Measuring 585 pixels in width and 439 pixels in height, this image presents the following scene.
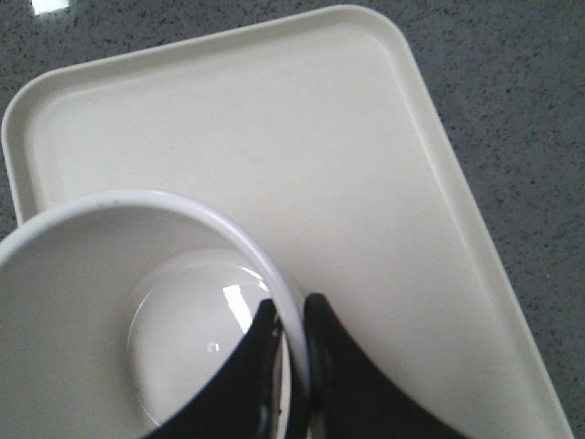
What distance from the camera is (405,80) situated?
25.7cm

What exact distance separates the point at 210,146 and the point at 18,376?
0.143 meters

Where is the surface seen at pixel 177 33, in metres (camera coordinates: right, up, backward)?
(-0.064, 0.100, -0.258)

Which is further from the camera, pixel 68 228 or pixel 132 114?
pixel 132 114

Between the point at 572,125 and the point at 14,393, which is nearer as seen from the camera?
the point at 14,393

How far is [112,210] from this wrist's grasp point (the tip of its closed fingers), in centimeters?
6.0

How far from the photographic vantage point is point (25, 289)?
0.425 feet

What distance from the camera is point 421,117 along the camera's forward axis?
0.253m

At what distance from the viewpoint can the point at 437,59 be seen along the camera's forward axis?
10.55 inches

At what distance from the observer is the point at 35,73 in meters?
0.245

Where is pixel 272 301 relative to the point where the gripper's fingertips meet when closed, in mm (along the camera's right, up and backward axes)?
(-7, 10, 8)

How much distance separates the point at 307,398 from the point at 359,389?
0.064 feet

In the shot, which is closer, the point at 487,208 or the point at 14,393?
the point at 14,393

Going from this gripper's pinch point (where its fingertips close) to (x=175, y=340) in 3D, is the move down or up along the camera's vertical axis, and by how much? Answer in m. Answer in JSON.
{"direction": "down", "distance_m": 0.020}

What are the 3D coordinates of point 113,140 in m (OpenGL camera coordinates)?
(-0.093, 0.036, -0.239)

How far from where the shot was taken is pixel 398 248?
0.781 feet

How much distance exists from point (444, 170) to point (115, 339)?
0.182m

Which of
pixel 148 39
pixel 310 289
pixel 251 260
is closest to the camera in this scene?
pixel 251 260

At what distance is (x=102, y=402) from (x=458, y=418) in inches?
6.47

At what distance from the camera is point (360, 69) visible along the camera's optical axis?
260 millimetres

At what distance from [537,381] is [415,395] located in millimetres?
61

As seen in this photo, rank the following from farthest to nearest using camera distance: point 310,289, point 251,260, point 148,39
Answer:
point 148,39, point 310,289, point 251,260

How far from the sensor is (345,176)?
245 millimetres

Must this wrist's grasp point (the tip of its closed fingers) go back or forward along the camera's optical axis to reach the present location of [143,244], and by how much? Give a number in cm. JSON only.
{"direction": "forward", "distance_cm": 3.8}

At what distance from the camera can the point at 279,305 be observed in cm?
10.6

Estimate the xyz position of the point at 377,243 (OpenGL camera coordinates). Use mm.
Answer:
(46, -18, -238)

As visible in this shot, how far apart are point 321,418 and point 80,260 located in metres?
0.104
